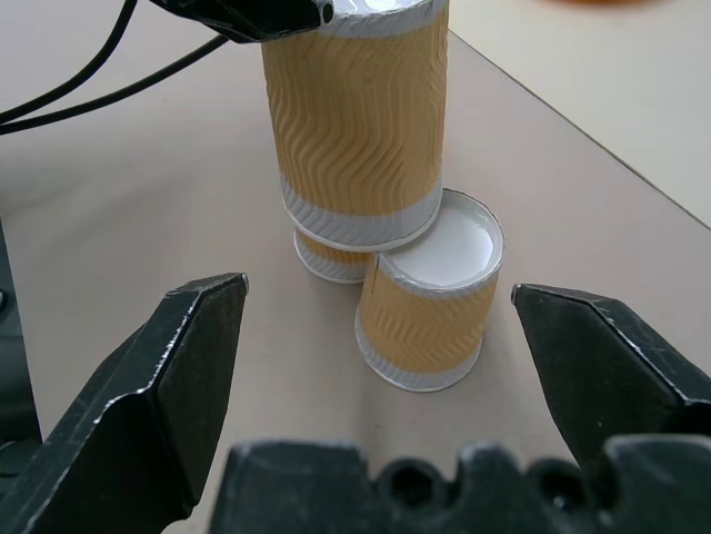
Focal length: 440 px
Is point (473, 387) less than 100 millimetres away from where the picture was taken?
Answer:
No
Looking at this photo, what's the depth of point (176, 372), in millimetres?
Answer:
63 millimetres
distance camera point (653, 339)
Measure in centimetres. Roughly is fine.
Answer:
7 centimetres
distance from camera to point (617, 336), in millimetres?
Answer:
68 millimetres
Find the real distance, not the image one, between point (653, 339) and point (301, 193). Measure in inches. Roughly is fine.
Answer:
5 inches
